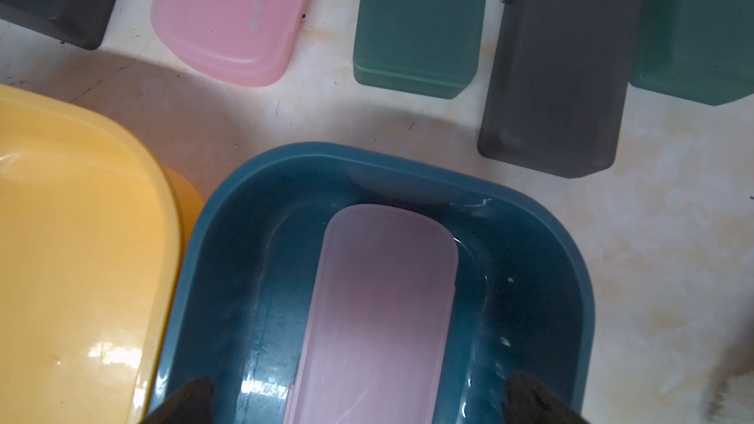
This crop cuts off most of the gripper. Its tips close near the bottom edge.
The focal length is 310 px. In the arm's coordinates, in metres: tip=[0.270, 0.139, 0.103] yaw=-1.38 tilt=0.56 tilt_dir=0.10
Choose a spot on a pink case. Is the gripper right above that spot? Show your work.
Pink case: pixel (380, 317)
Spot straight below the gripper: (356, 340)
Error right in the picture ≈ 0.012 m
Error up in the picture ≈ 0.012 m
Picture right, in the arm's axes = (cos(yaw), sin(yaw)) = (cos(-1.38), sin(-1.38)) = (0.190, -0.982)
Picture up, in the arm's axes = (-sin(yaw), cos(yaw)) = (0.982, 0.190)
Move = error right × picture right + error up × picture up = 0.012 × (0.190, -0.982) + 0.012 × (0.982, 0.190) = (0.014, -0.010) m
Goal = tip + move = (0.270, 0.139) + (0.014, -0.010) = (0.284, 0.129) m
Distance to move = √(0.014² + (-0.010)²) = 0.017 m
Lined up (within 0.02 m)? 0.017 < 0.02, so yes
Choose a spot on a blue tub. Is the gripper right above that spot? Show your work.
Blue tub: pixel (550, 249)
Spot straight below the gripper: (356, 340)
Error right in the picture ≈ 0.084 m
Error up in the picture ≈ 0.046 m
Picture right, in the arm's axes = (cos(yaw), sin(yaw)) = (cos(-1.38), sin(-1.38)) = (0.190, -0.982)
Picture up, in the arm's axes = (-sin(yaw), cos(yaw)) = (0.982, 0.190)
Move = error right × picture right + error up × picture up = 0.084 × (0.190, -0.982) + 0.046 × (0.982, 0.190) = (0.061, -0.074) m
Goal = tip + move = (0.270, 0.139) + (0.061, -0.074) = (0.331, 0.065) m
Distance to move = √(0.061² + (-0.074)²) = 0.096 m
Lined up (within 0.02 m)? 0.096 ≥ 0.02, so no
